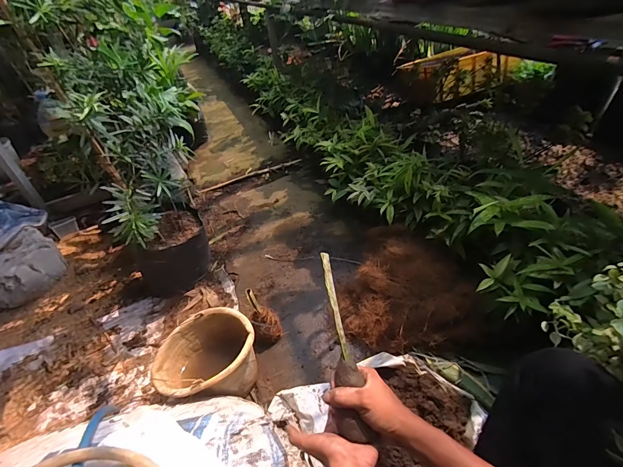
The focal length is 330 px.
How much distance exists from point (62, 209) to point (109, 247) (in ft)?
1.706

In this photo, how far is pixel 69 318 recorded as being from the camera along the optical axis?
117.2 centimetres

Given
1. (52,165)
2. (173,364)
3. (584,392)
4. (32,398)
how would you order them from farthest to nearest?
(52,165) > (32,398) > (173,364) > (584,392)

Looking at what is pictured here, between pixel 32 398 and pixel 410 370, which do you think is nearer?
pixel 410 370

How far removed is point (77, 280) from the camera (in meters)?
1.335

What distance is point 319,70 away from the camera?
169.3cm

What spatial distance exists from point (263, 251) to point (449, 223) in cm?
65.0

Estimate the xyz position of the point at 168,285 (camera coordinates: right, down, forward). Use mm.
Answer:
(-493, 178, 1142)

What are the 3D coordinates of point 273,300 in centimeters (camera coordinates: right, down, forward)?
(-12.3, 21.4, 106.4)

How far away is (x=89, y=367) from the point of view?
1007 millimetres

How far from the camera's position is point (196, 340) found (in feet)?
2.940

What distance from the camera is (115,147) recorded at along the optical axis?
0.918m

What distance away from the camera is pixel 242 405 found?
697mm

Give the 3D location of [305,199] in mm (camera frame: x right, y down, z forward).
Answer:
(-26, -147, 1437)

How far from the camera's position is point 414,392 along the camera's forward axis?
726 millimetres

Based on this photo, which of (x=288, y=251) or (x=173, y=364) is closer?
(x=173, y=364)

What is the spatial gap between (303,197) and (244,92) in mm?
1395

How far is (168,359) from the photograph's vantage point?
84.0 centimetres

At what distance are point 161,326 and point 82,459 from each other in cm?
53.5

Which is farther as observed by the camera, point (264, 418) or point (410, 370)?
point (410, 370)

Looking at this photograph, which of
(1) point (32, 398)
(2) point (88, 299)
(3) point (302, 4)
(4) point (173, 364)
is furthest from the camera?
(3) point (302, 4)

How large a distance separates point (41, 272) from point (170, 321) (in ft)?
2.003

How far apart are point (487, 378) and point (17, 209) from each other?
6.318 ft
